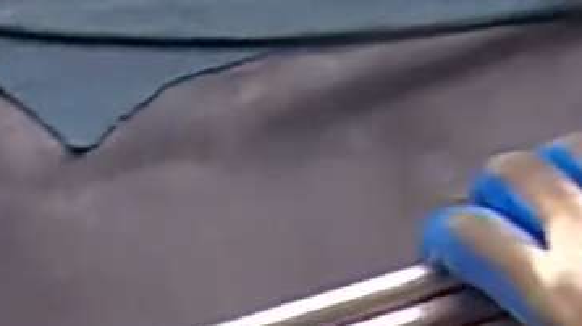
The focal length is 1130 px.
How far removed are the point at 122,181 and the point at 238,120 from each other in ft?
0.182

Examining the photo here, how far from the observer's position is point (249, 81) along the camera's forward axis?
1.562ft

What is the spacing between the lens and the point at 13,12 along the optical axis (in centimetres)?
47.1

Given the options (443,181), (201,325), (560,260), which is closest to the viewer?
(560,260)

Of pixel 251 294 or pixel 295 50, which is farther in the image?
pixel 295 50

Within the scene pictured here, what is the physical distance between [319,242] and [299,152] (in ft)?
0.138

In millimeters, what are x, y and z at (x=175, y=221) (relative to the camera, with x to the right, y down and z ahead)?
(-45, 23, 442)

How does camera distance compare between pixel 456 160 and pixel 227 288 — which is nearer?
pixel 227 288

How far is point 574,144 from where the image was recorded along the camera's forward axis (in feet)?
1.378

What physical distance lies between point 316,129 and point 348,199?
3.5 centimetres

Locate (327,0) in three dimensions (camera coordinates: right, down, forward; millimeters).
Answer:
(16, -71, 497)

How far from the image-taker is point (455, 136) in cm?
48.4

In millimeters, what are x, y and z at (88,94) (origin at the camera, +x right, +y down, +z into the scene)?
(-83, -28, 460)

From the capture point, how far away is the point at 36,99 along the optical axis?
0.454 m

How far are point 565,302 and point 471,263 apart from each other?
0.038 meters

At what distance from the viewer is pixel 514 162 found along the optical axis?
416 millimetres

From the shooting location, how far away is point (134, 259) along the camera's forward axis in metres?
0.434

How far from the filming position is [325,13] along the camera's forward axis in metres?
0.496

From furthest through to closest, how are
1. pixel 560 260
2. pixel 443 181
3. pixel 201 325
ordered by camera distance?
pixel 443 181 > pixel 201 325 > pixel 560 260

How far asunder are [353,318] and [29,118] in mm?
150

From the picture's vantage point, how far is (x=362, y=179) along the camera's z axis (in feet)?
1.519

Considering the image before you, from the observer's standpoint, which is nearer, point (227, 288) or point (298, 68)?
point (227, 288)

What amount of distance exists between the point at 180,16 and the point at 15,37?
0.234 ft
